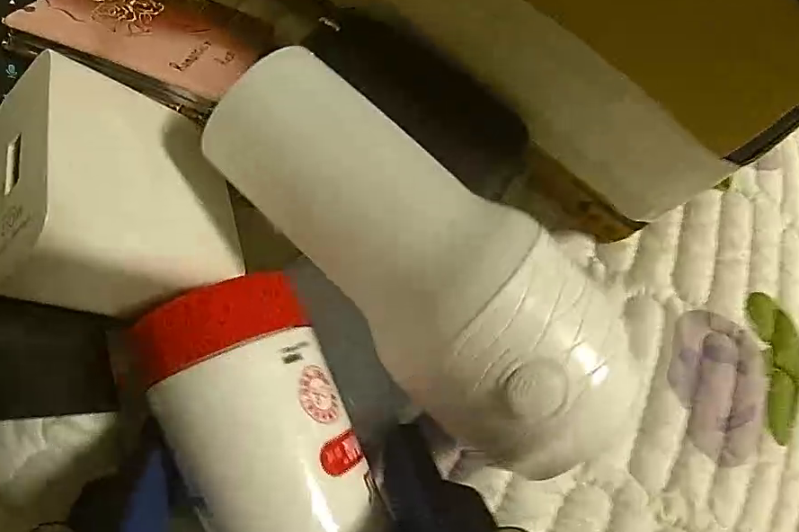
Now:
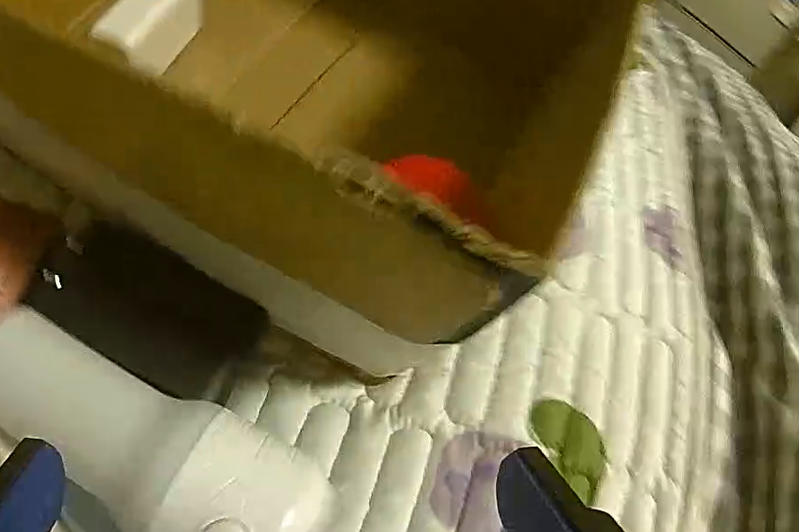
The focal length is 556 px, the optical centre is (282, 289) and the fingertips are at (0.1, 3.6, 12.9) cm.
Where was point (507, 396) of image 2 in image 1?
[725, 282]
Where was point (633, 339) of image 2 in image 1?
out of view
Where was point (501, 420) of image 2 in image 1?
[722, 304]
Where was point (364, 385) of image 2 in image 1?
[595, 243]
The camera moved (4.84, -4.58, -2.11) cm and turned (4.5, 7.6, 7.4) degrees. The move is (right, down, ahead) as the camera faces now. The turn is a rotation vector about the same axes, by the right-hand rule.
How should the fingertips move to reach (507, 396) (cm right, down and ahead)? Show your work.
In image 1: (725, 282)
Lens distortion: too large to triangulate
Estimated depth ≈ 18.1 cm
Right of the camera ≈ 7.9 cm
Down from the camera ≈ 3.8 cm
Offset = (right, down, depth) - fingertips = (7.9, 3.8, 18.1) - (0.1, 3.6, 12.9) = (7.8, 0.2, 5.2) cm
Between the fingers? no
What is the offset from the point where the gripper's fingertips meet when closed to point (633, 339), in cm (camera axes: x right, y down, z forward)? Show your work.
In image 1: out of view, so can't triangulate
Estimated depth ≈ 19.0 cm
Right of the camera ≈ 14.1 cm
Down from the camera ≈ 2.0 cm
Offset = (right, down, depth) - fingertips = (14.1, 2.0, 19.0) - (0.1, 3.6, 12.9) = (14.0, -1.6, 6.1) cm
Between the fingers? no
